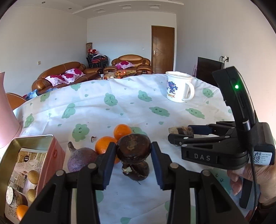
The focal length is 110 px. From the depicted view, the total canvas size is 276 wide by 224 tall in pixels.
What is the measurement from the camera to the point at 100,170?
7.0cm

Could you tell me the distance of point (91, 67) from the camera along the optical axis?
139.35 inches

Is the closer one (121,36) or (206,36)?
(206,36)

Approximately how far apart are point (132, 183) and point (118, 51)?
4416mm

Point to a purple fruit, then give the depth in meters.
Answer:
(80, 158), 0.119 meters

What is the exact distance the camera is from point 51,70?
194.0 centimetres

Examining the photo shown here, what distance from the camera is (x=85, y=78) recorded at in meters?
2.47

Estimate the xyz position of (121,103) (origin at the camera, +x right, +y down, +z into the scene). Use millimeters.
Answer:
(-52, -26, 351)

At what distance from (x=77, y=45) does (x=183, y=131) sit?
430.3 centimetres

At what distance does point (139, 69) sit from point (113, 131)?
3.23 meters

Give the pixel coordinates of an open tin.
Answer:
[28,143]

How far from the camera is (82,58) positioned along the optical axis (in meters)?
3.42

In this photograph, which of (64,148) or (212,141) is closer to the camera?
(212,141)

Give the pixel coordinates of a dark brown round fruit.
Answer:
(133, 147)

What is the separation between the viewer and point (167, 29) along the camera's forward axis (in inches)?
125.97

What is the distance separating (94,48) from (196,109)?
467.7 cm

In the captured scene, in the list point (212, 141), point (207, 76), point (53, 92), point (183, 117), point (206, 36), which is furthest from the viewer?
point (206, 36)

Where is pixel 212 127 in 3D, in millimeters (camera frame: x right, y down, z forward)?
(136, 27, 166)

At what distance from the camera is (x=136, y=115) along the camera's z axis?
0.29m

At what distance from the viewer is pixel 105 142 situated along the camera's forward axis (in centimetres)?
15.3
